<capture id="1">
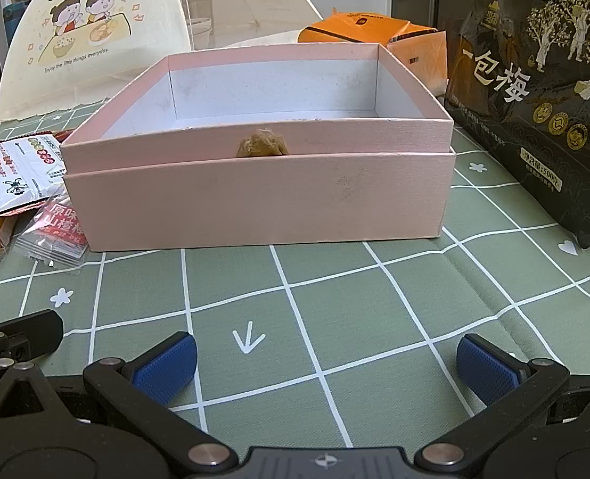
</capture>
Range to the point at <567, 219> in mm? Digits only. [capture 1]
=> 202
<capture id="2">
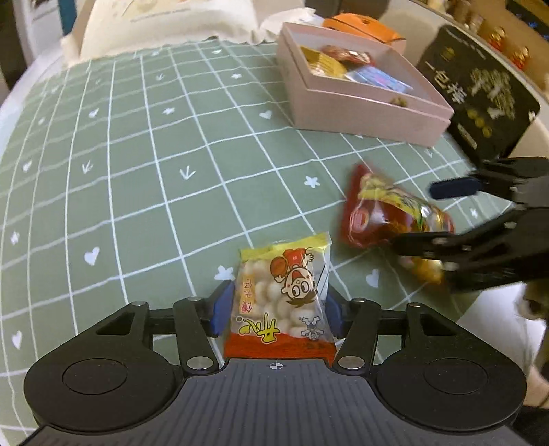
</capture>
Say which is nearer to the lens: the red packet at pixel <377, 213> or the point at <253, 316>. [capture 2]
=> point at <253, 316>
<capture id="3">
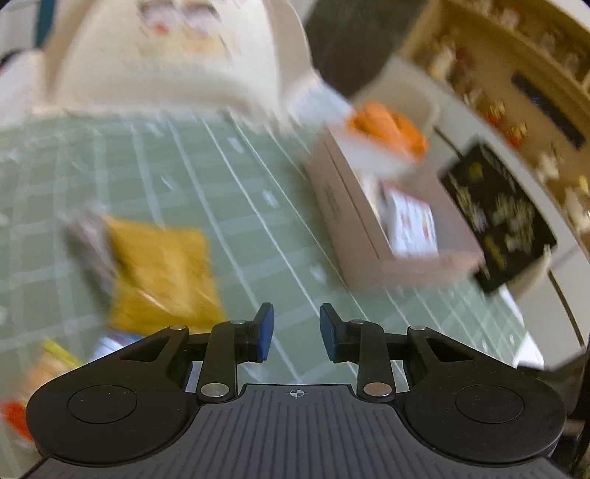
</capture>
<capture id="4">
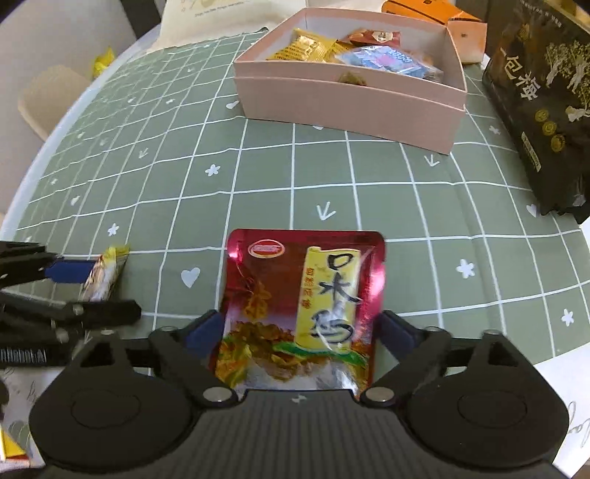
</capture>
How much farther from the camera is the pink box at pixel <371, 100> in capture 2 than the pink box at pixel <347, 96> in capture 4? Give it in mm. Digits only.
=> 34
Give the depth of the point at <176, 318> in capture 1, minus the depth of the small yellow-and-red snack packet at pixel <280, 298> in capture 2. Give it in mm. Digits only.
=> 43
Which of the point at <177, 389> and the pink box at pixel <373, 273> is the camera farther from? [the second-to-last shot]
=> pink box at pixel <373, 273>
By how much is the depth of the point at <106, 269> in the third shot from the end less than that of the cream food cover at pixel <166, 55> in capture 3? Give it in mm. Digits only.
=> 136
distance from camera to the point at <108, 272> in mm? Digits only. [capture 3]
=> 183
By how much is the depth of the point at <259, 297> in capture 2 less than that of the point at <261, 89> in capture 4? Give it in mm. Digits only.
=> 83
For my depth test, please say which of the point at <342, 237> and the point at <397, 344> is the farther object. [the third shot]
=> point at <342, 237>
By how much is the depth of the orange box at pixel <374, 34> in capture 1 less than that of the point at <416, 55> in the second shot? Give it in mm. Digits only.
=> 490
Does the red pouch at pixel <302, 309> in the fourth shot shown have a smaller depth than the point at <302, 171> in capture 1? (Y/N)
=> Y.
